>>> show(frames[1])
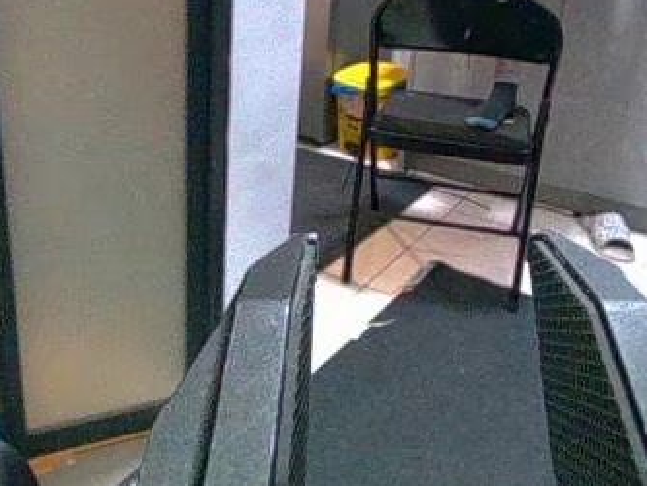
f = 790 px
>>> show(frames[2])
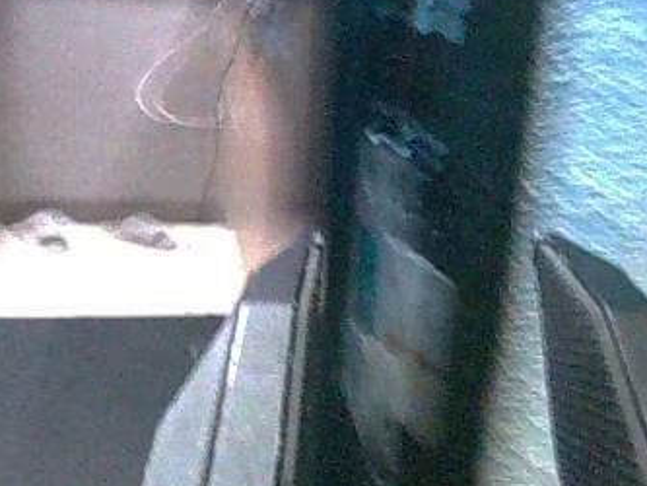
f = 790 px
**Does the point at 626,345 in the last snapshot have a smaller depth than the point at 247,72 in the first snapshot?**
yes

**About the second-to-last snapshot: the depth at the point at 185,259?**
1212 mm

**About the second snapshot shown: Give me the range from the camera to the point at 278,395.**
79 mm

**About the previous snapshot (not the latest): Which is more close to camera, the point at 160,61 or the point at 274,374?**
the point at 274,374

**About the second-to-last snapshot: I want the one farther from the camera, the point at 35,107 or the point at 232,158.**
the point at 232,158

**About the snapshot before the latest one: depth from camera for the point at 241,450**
75 mm

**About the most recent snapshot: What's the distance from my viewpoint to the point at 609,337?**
85 mm

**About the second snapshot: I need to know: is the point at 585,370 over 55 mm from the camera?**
yes

